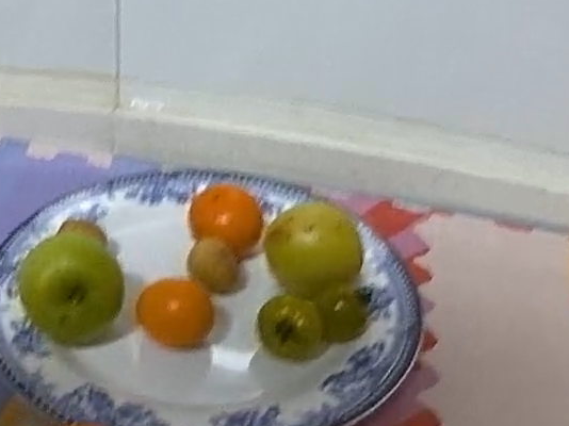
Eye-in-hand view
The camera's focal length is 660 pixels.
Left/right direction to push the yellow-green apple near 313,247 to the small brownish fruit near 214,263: left.
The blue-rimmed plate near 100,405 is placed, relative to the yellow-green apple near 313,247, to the left in this shot.
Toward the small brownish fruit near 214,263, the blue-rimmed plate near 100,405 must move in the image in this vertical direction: up.
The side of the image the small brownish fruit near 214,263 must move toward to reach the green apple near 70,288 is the left.
